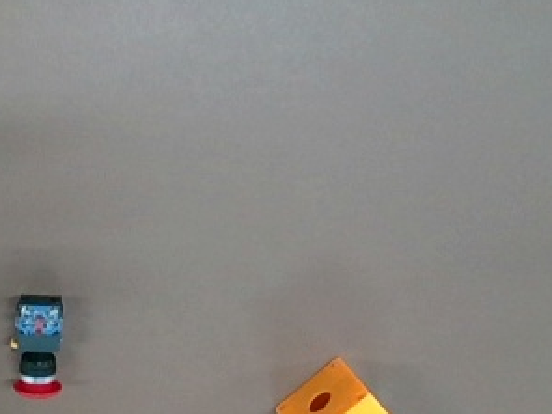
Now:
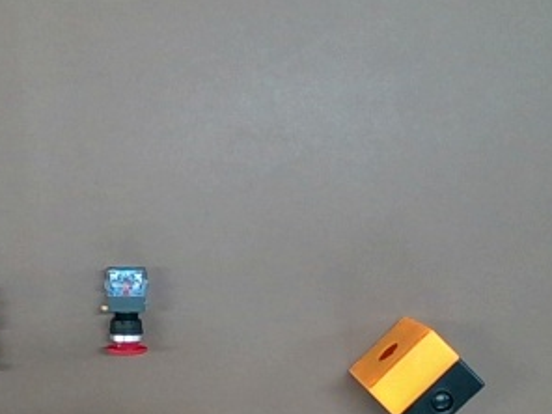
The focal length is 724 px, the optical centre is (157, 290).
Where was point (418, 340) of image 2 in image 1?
[351, 403]
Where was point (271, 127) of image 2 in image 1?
[212, 148]
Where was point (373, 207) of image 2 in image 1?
[317, 243]
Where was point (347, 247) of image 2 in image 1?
[285, 283]
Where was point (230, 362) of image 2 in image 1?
[150, 398]
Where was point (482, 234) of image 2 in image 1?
[425, 275]
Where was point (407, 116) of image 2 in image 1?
[363, 145]
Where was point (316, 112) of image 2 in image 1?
[264, 134]
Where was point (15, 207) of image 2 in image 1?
out of view
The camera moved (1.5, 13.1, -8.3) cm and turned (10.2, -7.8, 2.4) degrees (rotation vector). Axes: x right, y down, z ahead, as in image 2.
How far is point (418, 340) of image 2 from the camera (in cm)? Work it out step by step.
Same point in image 1: (351, 403)
Lens distortion: small
With the camera's turn undone = (351, 403) rotated by (-10.2, 7.8, -2.4) degrees = (481, 538)
Disparity in y = 538 − 340 = 198 px
Pixels from centre = 538 − 290 = 248 px
Depth = (focal length × move down − pixels from centre × move ahead) ÷ disparity = (724 × 13.1 − 248 × (-8.3)) ÷ 198 = (9484.4 − (-2058.4)) ÷ 198 = 11542.8 ÷ 198 = 58.3 cm
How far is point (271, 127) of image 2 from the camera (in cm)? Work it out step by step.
Same point in image 1: (212, 148)
Lens distortion: small
With the camera's turn undone = (212, 148) rotated by (-10.2, 7.8, -2.4) degrees = (308, 273)
Disparity in y = 273 − 127 = 146 px
Pixels from centre = 273 − 290 = -17 px
Depth = (focal length × move down − pixels from centre × move ahead) ÷ disparity = (724 × 13.1 − (-17) × (-8.3)) ÷ 146 = (9484.4 − 141.1) ÷ 146 = 9343.3 ÷ 146 = 64.0 cm
